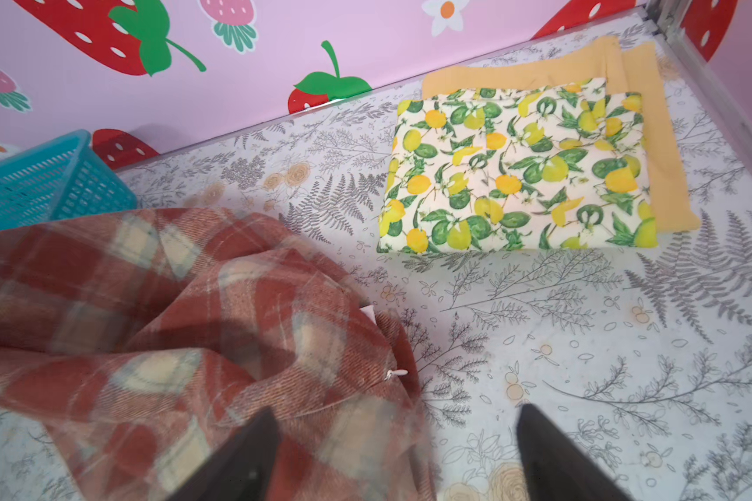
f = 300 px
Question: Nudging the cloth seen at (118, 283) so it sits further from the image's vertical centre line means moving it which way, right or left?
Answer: left

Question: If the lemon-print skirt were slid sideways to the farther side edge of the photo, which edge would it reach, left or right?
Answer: left

